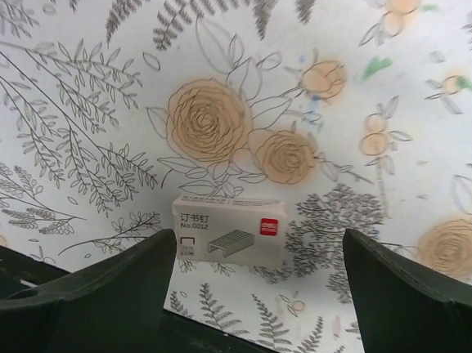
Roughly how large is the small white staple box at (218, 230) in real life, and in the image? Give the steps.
Physical size ~ 5.3 cm
Edge pixels: (174, 228), (284, 235)
Size in the image = sqrt((284 - 174)**2 + (235 - 228)**2) = 110 px
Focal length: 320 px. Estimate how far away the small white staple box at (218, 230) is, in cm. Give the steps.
Depth = focal length * physical size / size in the image = 320 * 5.3 / 110 = 15.4 cm
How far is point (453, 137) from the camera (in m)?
0.152
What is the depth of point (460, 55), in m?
0.139
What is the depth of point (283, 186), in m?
0.163
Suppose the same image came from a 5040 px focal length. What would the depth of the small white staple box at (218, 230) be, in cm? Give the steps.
Depth = focal length * physical size / size in the image = 5040 * 5.3 / 110 = 242.8 cm
